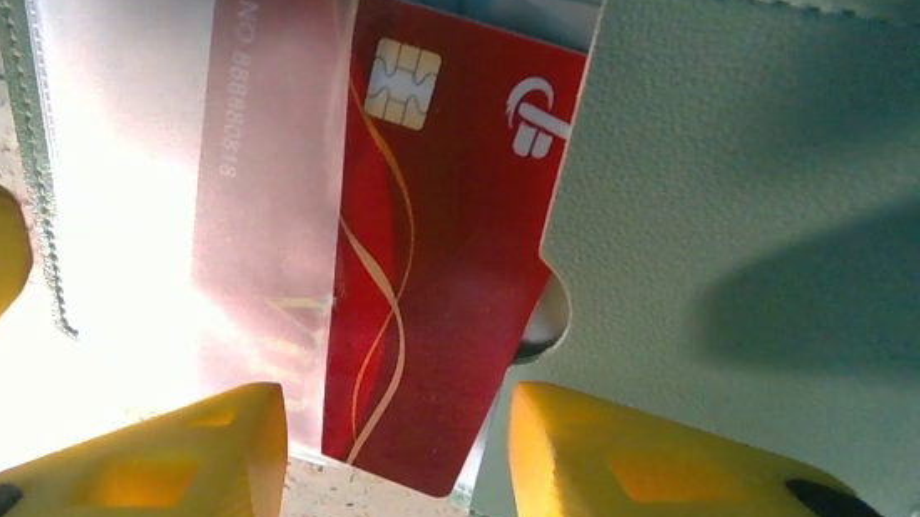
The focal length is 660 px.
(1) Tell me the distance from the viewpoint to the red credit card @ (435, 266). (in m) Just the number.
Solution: 0.096
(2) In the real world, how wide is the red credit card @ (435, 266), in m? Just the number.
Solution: 0.030
